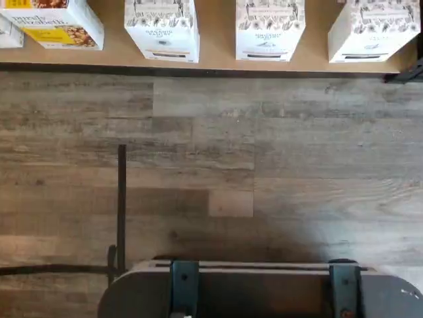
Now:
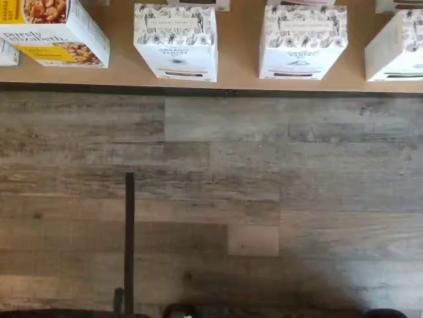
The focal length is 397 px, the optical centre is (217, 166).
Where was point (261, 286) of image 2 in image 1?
[237, 243]
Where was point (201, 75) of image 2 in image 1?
[185, 56]
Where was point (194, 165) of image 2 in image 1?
[179, 138]
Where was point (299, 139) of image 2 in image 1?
[272, 115]
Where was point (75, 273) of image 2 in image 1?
[73, 232]
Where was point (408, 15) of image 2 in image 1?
[356, 2]
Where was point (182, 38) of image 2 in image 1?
[165, 21]
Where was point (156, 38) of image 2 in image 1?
[143, 21]
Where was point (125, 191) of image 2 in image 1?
[117, 160]
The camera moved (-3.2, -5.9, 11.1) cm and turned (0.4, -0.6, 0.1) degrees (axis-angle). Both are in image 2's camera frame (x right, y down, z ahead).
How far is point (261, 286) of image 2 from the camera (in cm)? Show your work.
Same point in image 1: (237, 243)
Lens distortion: small
Without the rotation = (237, 243) rotated by (-0.4, 0.6, -0.1) degrees = (241, 246)
Disparity in y = 246 - 286 = -40 px
Pixels from centre = 246 - 166 = 80 px
Depth = (focal length · move down - pixels from centre · move ahead) / disparity = (397 · (-5.9) - 80 · 11.1) / (-40) = (-2342.3 - 888) / (-40) = -3230.3 / (-40) = 80.8 cm
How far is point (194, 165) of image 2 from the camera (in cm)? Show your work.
Same point in image 1: (179, 138)
Lens distortion: small
Without the rotation = (179, 138) rotated by (-0.4, 0.6, -0.1) degrees = (183, 141)
Disparity in y = 141 - 165 = -24 px
Pixels from centre = 141 - 166 = -25 px
Depth = (focal length · move down - pixels from centre · move ahead) / disparity = (397 · (-5.9) - (-25) · 11.1) / (-24) = (-2342.3 - (-277.5)) / (-24) = -2064.8 / (-24) = 86.0 cm
